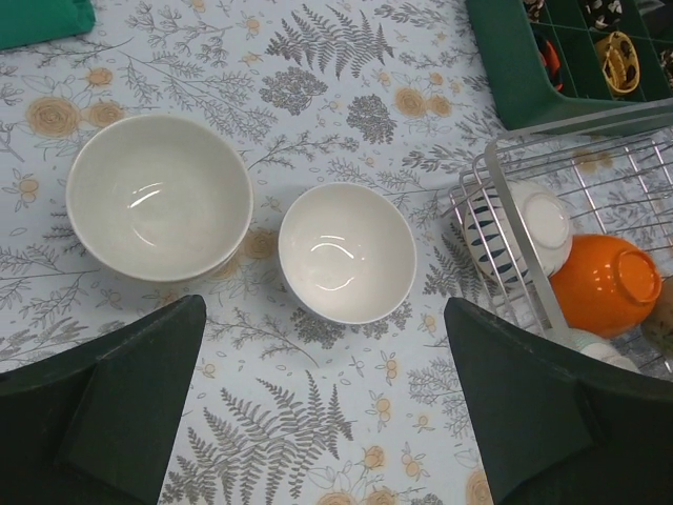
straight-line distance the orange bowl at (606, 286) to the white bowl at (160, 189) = 413 mm.
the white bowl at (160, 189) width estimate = 115 mm.
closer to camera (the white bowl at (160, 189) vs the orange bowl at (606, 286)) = The white bowl.
